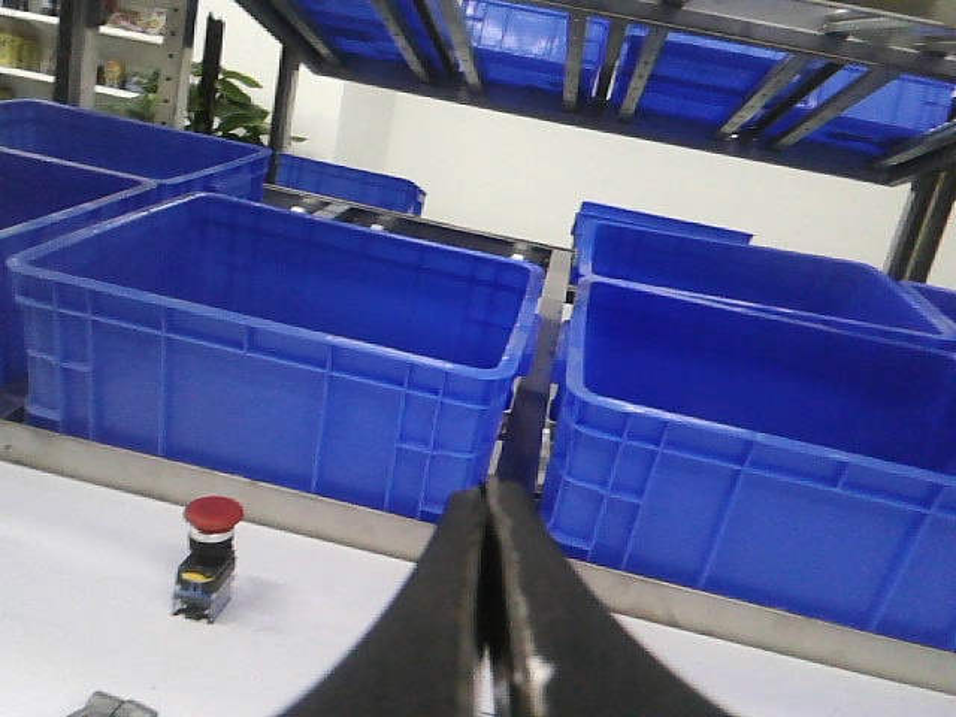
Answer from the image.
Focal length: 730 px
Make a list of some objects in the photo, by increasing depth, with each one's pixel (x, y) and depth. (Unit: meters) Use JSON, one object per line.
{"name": "blue plastic bin", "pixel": [764, 459], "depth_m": 0.546}
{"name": "blue plastic bin", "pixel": [286, 348], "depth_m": 0.581}
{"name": "blue plastic bin", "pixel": [41, 200], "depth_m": 0.903}
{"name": "blue plastic bin", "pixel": [846, 295], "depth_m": 1.090}
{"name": "blue plastic bin", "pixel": [179, 162], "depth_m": 1.172}
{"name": "blue plastic bin", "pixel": [315, 177], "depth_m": 2.226}

